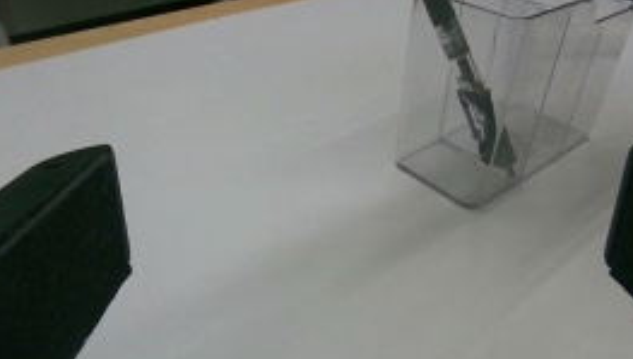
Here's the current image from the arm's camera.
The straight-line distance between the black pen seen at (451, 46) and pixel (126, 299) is 0.183 metres.
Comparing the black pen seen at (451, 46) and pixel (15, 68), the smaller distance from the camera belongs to the black pen seen at (451, 46).
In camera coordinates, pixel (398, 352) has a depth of 0.200 metres.
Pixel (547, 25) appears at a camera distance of 0.226 metres.
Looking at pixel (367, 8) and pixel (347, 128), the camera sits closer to pixel (347, 128).
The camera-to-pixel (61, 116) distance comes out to 0.350 metres.
